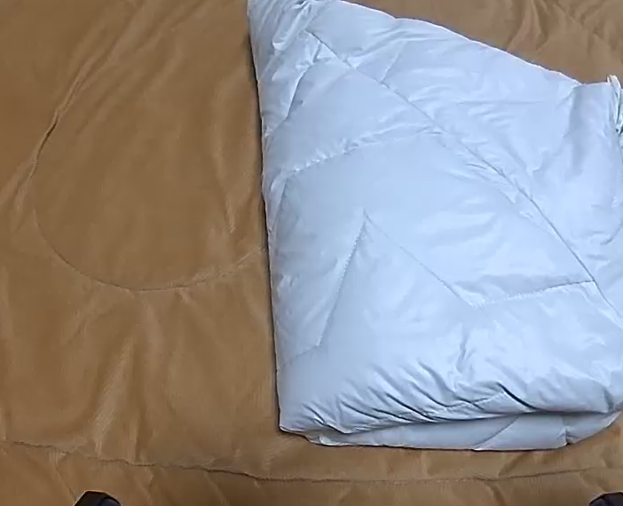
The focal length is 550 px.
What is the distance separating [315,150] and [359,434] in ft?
0.645

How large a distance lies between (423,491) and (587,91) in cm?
32.7

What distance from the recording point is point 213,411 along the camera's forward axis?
367 mm

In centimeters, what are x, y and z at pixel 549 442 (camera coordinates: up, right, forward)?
(-13.3, 17.1, 34.7)

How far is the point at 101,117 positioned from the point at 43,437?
307mm

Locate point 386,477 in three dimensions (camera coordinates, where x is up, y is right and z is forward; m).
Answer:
(-0.153, 0.051, 0.349)

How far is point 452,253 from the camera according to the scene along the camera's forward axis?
32.0cm

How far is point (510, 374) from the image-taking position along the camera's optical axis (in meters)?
0.289

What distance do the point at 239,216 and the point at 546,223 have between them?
0.239 meters

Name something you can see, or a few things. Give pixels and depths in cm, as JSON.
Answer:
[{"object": "tan bed cover", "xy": [55, 237], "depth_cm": 43.9}, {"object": "white quilted padded garment", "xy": [454, 237], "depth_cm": 32.4}]

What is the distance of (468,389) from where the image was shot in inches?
11.48

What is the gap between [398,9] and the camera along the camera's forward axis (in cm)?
59.3

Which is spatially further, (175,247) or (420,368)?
(175,247)

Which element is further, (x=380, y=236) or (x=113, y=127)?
(x=113, y=127)

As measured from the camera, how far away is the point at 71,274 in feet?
1.384

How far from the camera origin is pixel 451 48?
0.395 m

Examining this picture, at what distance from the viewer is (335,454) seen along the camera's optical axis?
35.5 centimetres

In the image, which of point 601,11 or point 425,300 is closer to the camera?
point 425,300
